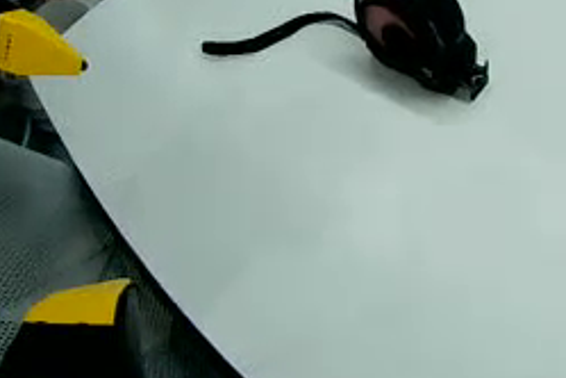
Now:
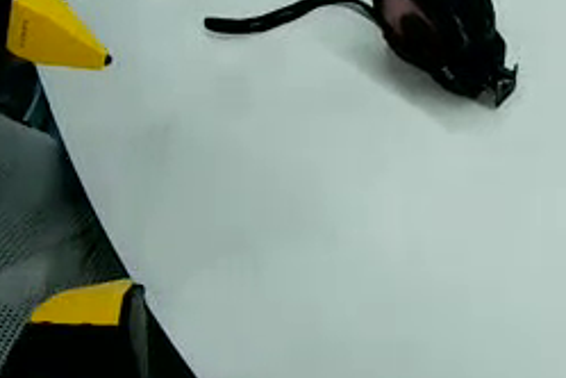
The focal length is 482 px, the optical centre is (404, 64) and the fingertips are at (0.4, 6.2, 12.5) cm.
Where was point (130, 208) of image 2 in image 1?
[149, 220]
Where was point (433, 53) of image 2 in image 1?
[413, 57]
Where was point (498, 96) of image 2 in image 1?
[473, 90]
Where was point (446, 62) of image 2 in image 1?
[425, 64]
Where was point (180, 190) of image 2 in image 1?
[194, 196]
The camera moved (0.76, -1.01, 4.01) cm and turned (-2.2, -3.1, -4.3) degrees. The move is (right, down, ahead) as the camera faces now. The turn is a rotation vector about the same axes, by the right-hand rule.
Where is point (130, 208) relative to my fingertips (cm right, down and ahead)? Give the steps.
Same point in image 1: (149, 220)
Lens distortion: large, but it mostly cancels out here
With the camera's turn undone = (149, 220) rotated by (2.2, 3.1, 4.3) degrees = (174, 178)
Shift in x = 174 − 130 = 44 px
Pixels from centre = 174 − 404 = -230 px
Depth = (focal length × move right − pixels from centre × move ahead) ÷ shift = (482 × 0.76 − (-230) × 4.01) ÷ 44 = (366.32 − (-922.3)) ÷ 44 = 1288.62 ÷ 44 = 29.3 cm
Right of the camera ≈ -19.5 cm
Down from the camera ≈ 10.2 cm
Offset = (right, down, depth) − fingertips = (-19.5, 10.2, 29.3) − (0.4, 6.2, 12.5) = (-19.9, 4.0, 16.8) cm
Between the fingers? no
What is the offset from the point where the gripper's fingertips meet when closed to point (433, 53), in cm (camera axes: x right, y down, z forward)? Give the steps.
Same point in image 1: (413, 57)
Lens distortion: small
With the camera's turn undone = (413, 57) rotated by (2.2, 3.1, 4.3) degrees = (440, 40)
Shift in y = 40 − 53 = -13 px
Pixels from centre = 40 − 64 = -24 px
Depth = (focal length × move down − pixels from centre × move ahead) ÷ shift = (482 × (-1.01) − (-24) × 4.01) ÷ (-13) = (-486.82 − (-96.24)) ÷ (-13) = -390.58 ÷ (-13) = 30.0 cm
Right of the camera = (x − centre x) × depth ÷ focal length = (433 − 404) × 30.0 ÷ 482 = 1.8 cm
Down from the camera = (y − centre y) × depth ÷ focal length = (53 − 64) × 30.0 ÷ 482 = -0.7 cm
Offset = (right, down, depth) − fingertips = (1.8, -0.7, 30.0) − (0.4, 6.2, 12.5) = (1.4, -6.9, 17.5) cm
Between the fingers? no
